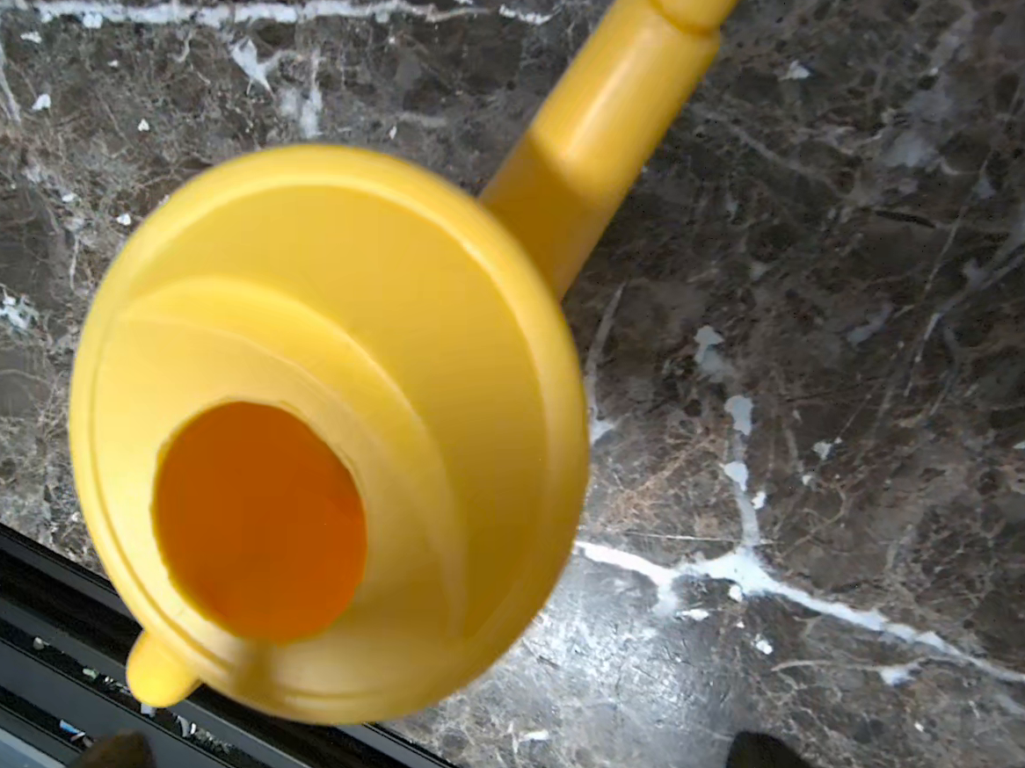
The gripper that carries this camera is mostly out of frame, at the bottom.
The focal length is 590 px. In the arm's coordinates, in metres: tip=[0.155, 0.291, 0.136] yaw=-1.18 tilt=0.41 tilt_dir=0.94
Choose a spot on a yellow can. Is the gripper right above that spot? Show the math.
Yellow can: pixel (324, 315)
Spot straight below the gripper: (445, 723)
Offset right in the picture ≈ -0.018 m
Offset up in the picture ≈ 0.066 m
Picture right, in the arm's axes = (cos(yaw), sin(yaw)) = (cos(-1.18), sin(-1.18)) = (0.381, -0.925)
Picture up, in the arm's axes = (-sin(yaw), cos(yaw)) = (0.925, 0.381)
Move = offset right × picture right + offset up × picture up = -0.018 × (0.381, -0.925) + 0.066 × (0.925, 0.381) = (0.054, 0.042) m
Target = tip + move = (0.155, 0.291) + (0.054, 0.042) = (0.209, 0.333) m
Distance to move = √(0.054² + 0.042²) = 0.068 m
Lined up (within 0.02 m)? 0.068 ≥ 0.02, so no
